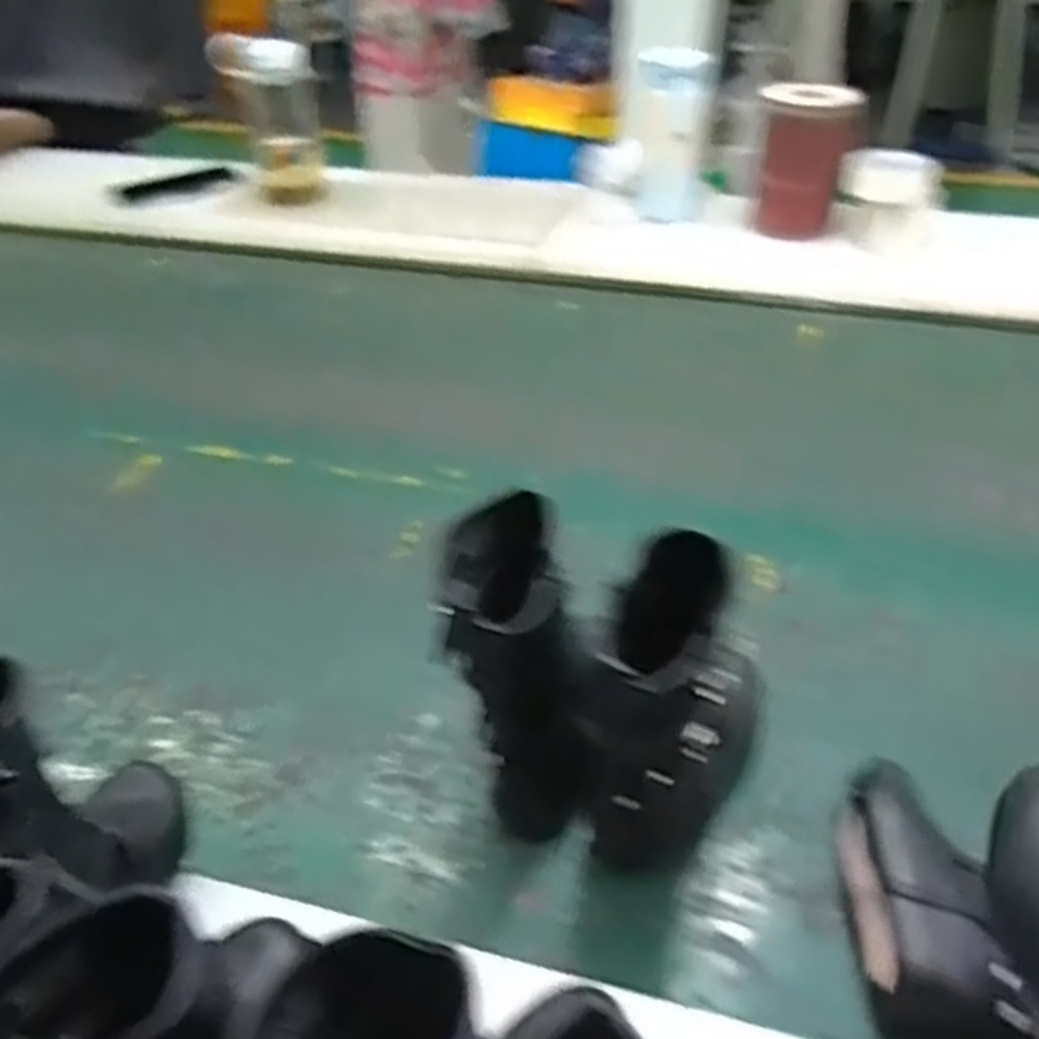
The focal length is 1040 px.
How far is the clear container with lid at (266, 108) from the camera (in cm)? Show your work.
Opposite edges: (237, 34), (306, 202)
True size ≈ 22.2 cm
Size in the image = √((306 - 237)² + (202 - 34)²) = 182 px
Depth = focal length · true size / size in the image = 1040 · 22.2 / 182 = 126.9 cm
